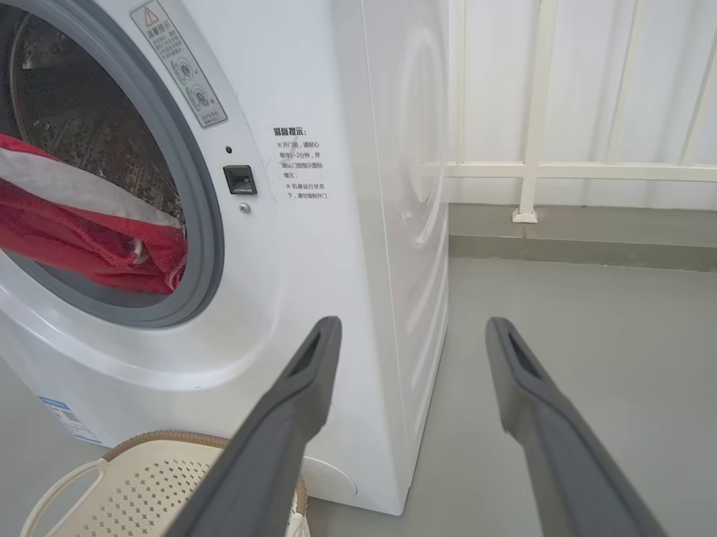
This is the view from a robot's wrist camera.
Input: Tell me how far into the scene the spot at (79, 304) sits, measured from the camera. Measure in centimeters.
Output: 45.3 centimeters
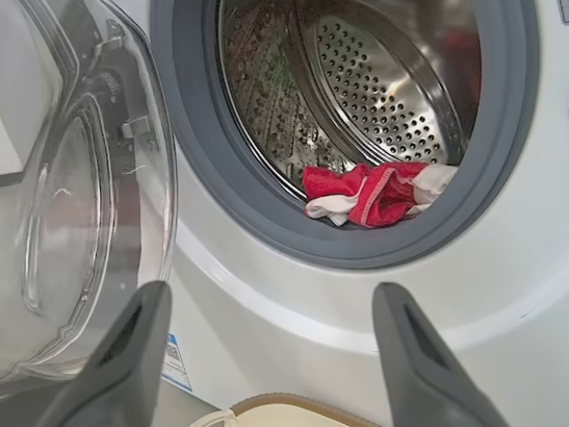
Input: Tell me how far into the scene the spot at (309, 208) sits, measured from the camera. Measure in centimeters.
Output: 51.7 centimeters
